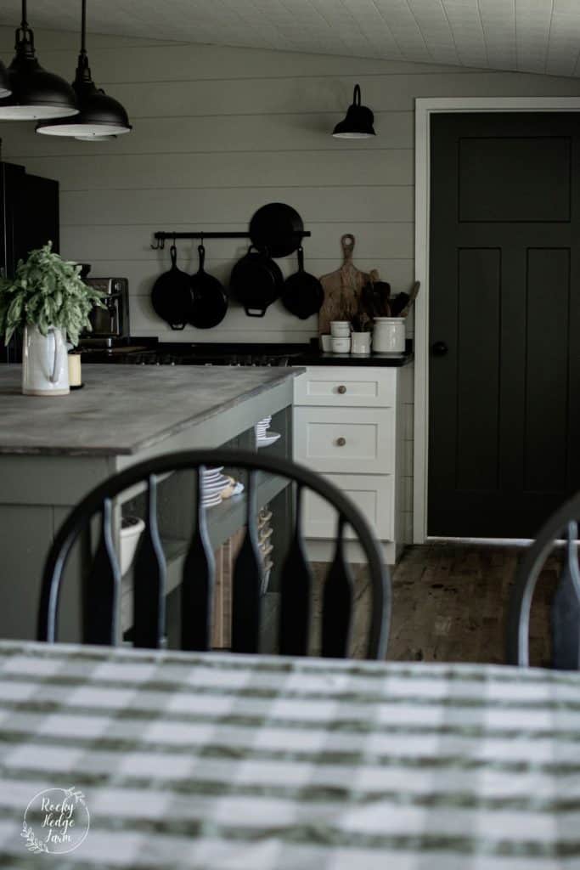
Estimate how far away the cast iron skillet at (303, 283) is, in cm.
543.0
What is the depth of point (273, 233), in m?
5.42
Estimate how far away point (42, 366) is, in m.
3.15
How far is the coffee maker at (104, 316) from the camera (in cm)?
556.6
